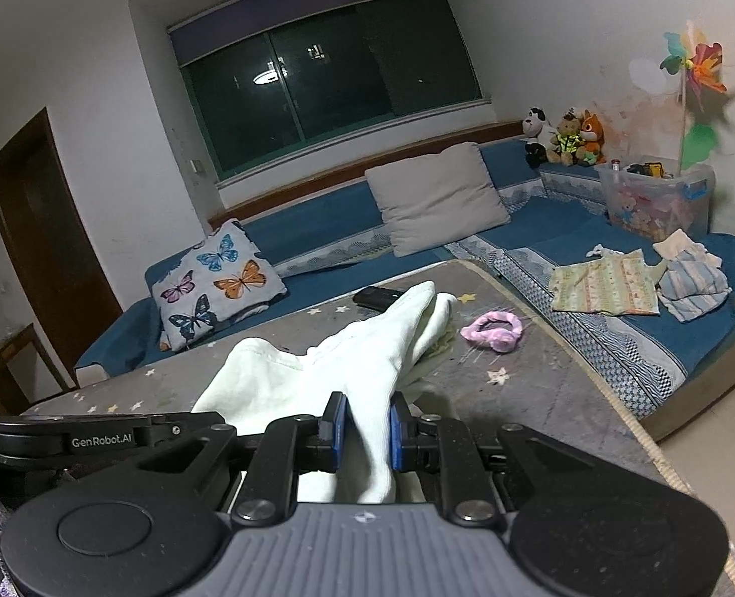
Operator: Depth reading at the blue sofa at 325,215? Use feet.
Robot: 6.2 feet
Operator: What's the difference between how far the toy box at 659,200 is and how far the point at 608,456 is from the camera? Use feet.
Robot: 2.3 feet
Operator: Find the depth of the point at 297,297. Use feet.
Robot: 5.6 feet
